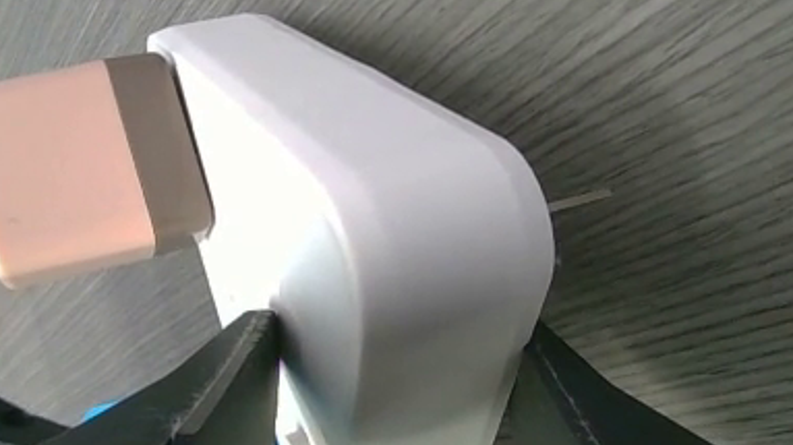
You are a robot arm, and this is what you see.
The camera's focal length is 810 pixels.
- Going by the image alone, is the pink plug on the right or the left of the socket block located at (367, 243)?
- Left
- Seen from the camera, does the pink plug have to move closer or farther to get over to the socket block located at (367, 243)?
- Closer
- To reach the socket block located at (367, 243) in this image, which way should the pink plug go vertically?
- Down
